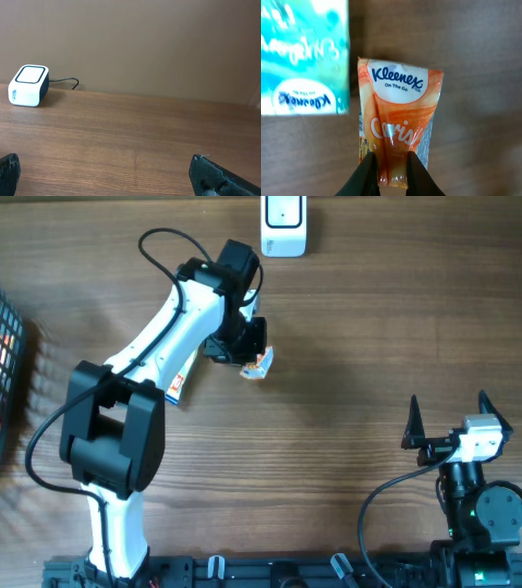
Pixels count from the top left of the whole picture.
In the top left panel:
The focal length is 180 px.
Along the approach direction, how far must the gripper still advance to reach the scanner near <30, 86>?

about 38.2 cm

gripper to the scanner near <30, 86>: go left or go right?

left

